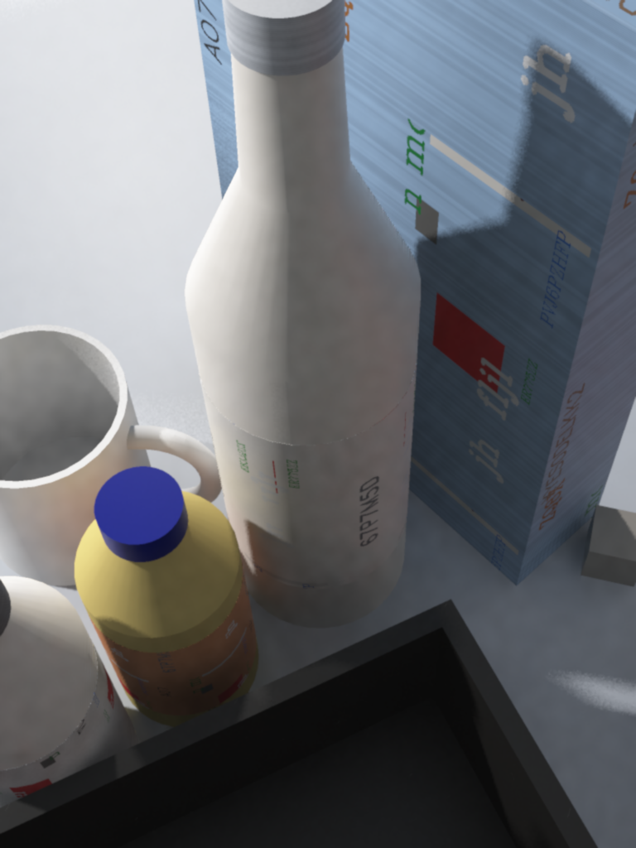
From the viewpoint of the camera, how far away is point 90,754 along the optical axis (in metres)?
0.413

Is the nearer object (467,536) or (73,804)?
(73,804)

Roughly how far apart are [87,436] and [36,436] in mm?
24

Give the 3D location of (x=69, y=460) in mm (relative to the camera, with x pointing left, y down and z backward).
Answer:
(118, 18, -562)

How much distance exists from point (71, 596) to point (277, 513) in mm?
141

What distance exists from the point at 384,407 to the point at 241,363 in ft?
0.180

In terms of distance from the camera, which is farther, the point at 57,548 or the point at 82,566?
the point at 57,548

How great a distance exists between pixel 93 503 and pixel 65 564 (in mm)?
44

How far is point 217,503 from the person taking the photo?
21.72 inches

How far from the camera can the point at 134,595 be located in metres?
0.407

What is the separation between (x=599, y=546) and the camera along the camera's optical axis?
0.507 m

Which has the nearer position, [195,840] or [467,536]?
[195,840]

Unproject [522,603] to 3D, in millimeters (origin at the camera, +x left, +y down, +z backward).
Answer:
(-90, 79, -519)

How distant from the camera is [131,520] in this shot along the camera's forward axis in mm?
393

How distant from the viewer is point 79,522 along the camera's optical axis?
1.604 ft

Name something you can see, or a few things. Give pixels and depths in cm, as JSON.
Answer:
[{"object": "bottle", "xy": [167, 596], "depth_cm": 40.8}]

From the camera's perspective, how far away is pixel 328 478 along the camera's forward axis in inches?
16.11

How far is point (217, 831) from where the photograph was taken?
1.531 ft
